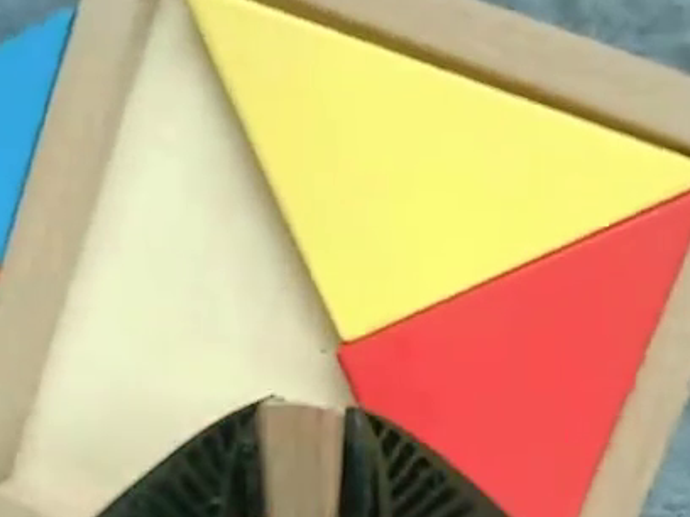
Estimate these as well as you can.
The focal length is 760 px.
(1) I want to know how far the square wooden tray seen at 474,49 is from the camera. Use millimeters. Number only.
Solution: 127
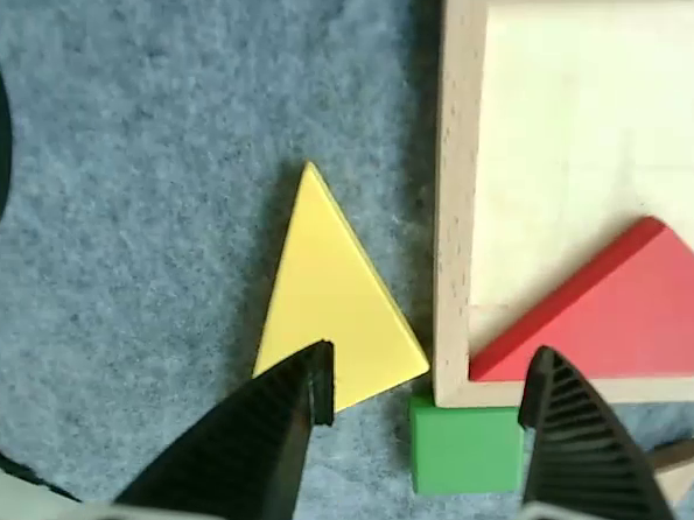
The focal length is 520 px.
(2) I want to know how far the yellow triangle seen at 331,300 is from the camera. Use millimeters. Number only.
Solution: 146
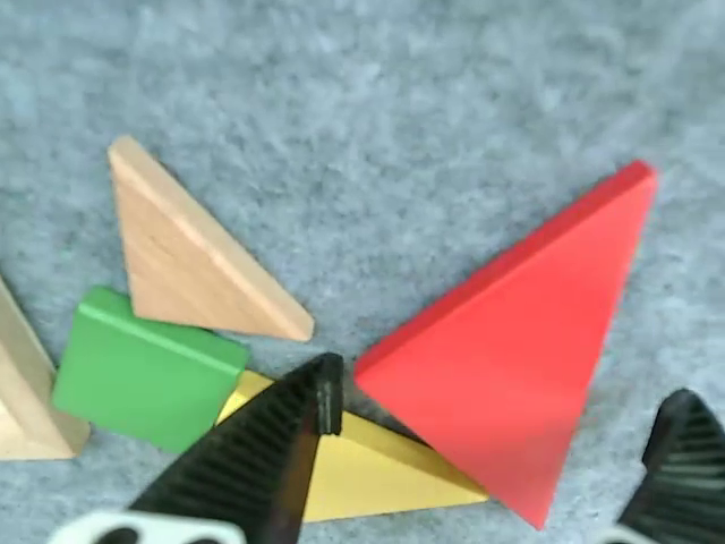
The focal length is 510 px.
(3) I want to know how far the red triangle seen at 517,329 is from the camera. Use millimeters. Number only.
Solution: 97
